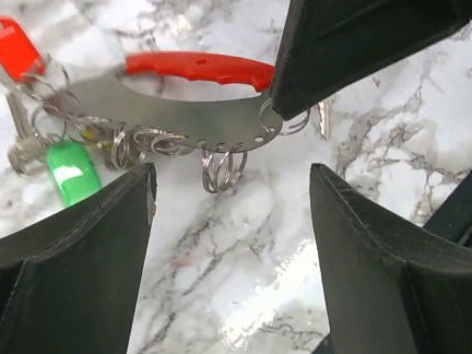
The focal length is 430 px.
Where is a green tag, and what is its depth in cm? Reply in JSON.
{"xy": [75, 176], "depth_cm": 24.7}
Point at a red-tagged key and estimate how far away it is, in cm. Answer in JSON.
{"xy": [18, 55], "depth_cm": 25.6}
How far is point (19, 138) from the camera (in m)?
0.249
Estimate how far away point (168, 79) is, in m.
0.297
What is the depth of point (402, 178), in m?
0.334
